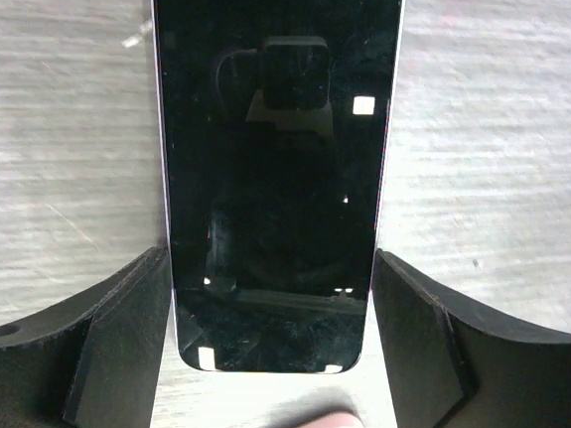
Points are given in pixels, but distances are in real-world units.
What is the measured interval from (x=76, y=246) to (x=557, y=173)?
0.202 meters

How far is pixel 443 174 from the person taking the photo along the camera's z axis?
0.162m

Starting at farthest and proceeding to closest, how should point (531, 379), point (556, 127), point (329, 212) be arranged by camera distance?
point (556, 127) > point (329, 212) > point (531, 379)

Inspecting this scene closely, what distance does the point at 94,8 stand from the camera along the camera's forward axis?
121mm

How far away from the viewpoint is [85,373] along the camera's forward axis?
3.04 inches

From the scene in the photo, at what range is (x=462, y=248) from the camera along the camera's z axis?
0.175 m

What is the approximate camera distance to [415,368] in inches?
3.99

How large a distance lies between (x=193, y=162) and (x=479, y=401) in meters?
0.104

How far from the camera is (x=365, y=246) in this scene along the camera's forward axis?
0.145 m

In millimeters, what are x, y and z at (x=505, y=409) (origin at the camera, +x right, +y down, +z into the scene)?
(36, 32, 64)

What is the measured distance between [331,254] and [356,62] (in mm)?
67

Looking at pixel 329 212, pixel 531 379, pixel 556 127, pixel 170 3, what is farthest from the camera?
pixel 556 127

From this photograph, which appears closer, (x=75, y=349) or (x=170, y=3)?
(x=75, y=349)

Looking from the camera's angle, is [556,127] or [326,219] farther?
[556,127]

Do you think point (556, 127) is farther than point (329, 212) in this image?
Yes

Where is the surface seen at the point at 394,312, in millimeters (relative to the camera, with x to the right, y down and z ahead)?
(33, 30, 118)

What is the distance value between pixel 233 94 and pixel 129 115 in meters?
0.038

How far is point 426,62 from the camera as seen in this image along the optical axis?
145mm

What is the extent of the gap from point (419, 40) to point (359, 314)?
10.5 centimetres

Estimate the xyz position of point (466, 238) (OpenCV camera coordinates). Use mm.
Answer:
(81, 11, 174)

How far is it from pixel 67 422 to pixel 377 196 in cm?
11.0

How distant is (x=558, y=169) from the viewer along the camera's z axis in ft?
0.561

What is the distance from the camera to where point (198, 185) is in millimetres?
135
